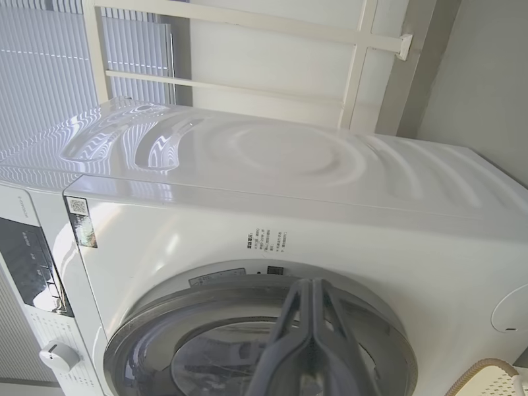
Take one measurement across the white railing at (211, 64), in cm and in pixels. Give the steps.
Real size ≈ 76.0 cm
Endpoints: (91, 64), (363, 64)
Size in pixels = 363 − 91 = 272 px
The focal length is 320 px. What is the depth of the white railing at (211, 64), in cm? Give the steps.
Distance = focal length × real size / size in pixels = 320 × 76.0 / 272 = 89.4 cm
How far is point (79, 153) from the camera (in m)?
0.40
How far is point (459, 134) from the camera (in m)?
0.73
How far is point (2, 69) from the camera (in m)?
0.91
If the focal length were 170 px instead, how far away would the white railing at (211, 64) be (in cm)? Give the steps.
Distance = focal length × real size / size in pixels = 170 × 76.0 / 272 = 47.5 cm
